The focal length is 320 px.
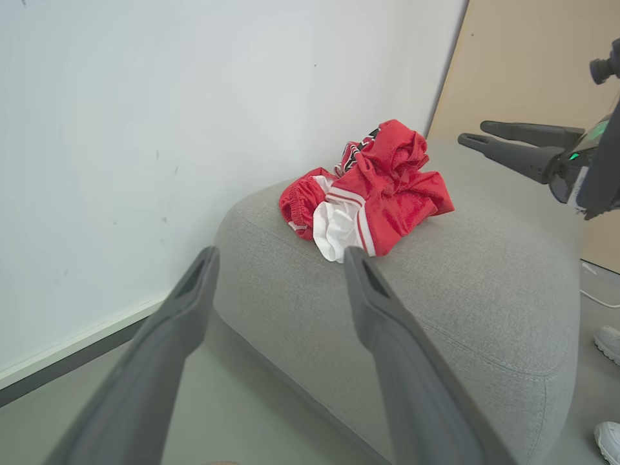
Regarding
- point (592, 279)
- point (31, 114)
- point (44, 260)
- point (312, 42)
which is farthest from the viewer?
point (592, 279)

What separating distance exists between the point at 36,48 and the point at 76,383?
54.0cm

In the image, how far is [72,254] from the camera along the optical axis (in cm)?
47.7

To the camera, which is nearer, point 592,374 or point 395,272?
point 395,272

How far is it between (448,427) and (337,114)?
0.918 m

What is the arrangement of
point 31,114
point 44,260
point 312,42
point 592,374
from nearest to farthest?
point 31,114
point 44,260
point 312,42
point 592,374

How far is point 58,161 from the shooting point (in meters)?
0.412

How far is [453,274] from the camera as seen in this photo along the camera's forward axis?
43.8cm

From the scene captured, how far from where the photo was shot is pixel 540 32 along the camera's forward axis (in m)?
1.095

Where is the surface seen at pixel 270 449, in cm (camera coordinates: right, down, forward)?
(-6.6, 37.3, 51.1)

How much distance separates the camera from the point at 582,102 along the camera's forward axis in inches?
42.69

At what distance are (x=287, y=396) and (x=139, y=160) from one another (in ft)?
1.691

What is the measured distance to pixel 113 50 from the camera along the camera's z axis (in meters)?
0.414

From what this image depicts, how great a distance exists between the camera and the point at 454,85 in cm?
126.4

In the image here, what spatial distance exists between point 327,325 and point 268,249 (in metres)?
0.146

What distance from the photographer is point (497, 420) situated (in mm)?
343

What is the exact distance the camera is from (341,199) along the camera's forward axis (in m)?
0.448

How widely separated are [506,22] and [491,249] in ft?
3.458

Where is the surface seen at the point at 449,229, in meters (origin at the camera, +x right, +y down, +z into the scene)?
(0.225, -0.004, 0.527)

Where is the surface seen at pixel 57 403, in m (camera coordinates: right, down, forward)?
(-0.436, 0.297, 0.478)

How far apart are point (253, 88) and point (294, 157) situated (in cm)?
23.2

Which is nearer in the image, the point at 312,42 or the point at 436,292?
the point at 436,292

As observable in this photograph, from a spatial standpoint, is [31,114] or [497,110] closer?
[31,114]
